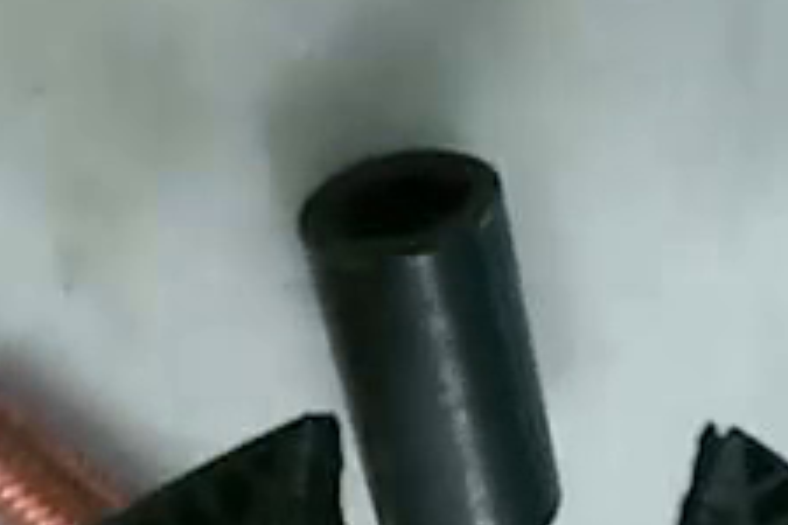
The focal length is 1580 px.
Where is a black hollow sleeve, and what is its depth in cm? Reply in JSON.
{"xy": [408, 243], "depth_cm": 15.9}
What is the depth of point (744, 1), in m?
0.184
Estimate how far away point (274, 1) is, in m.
0.156
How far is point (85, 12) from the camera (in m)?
0.148
